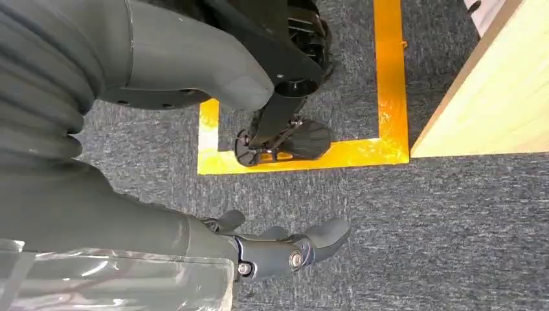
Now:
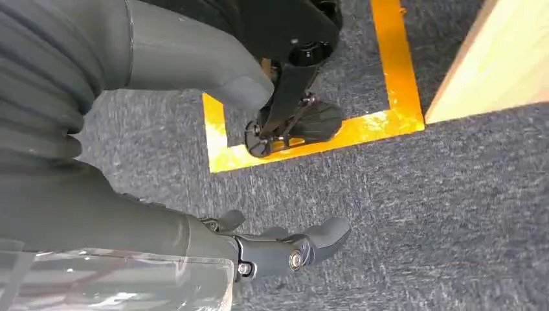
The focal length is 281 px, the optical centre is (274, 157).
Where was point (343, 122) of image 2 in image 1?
[332, 143]
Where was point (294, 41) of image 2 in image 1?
[280, 76]
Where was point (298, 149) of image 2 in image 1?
[285, 163]
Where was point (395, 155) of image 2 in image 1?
[378, 183]
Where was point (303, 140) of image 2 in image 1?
[291, 156]
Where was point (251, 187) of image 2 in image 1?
[235, 194]
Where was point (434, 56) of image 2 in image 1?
[428, 92]
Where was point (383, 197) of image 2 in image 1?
[360, 223]
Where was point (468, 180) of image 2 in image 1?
[443, 218]
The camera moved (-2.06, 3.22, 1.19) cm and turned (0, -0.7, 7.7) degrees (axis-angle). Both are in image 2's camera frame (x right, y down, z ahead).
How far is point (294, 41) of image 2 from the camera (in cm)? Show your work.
Same point in image 1: (280, 76)
Lens distortion: small
Corrected for the turn = (280, 76) rotated by (0, 0.7, -7.7) degrees = (273, 76)
Shift in y = 76 - 41 = 35 px
Pixels from centre = 76 - 157 = -81 px
Depth = (focal length * move down - pixels from centre * move ahead) / shift = (281 * 3.22 - (-81) * 1.19) / 35 = (904.82 - (-96.39)) / 35 = 1001.21 / 35 = 28.6 cm
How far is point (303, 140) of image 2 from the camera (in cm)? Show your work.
Same point in image 1: (291, 156)
Lens distortion: small
Corrected for the turn = (291, 156) rotated by (0, 0.7, -7.7) degrees = (294, 153)
Shift in y = 153 - 140 = 13 px
Pixels from centre = 153 - 157 = -4 px
Depth = (focal length * move down - pixels from centre * move ahead) / shift = (281 * 3.22 - (-4) * 1.19) / 13 = (904.82 - (-4.76)) / 13 = 909.58 / 13 = 70.0 cm
